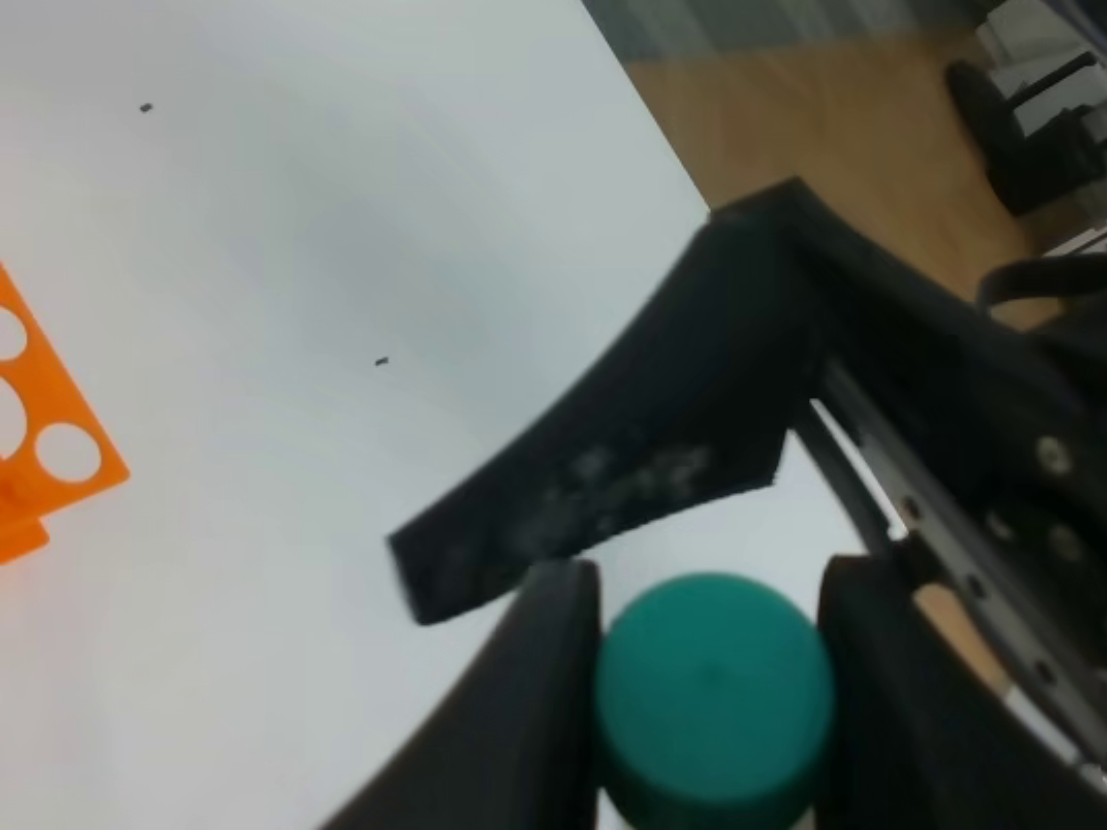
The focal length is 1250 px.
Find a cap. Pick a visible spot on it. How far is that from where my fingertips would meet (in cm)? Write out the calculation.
Where the fingertips would meet: at (707, 647), depth ≈ 12.4 cm
Cap: at (717, 694), depth ≈ 10.4 cm
Forward = object depth − fingertip depth = 10.4 − 12.4 = -2.0 cm
Right of the fingertips ≈ 0.0 cm
Down from the fingertips ≈ -0.1 cm
Total distance = √(forward² + right² + down²) = √((-2.0)² + 0.0² + (-0.1)²) = 2.0 cm
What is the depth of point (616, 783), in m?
0.103
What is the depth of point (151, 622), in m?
0.368
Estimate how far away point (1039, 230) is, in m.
4.238
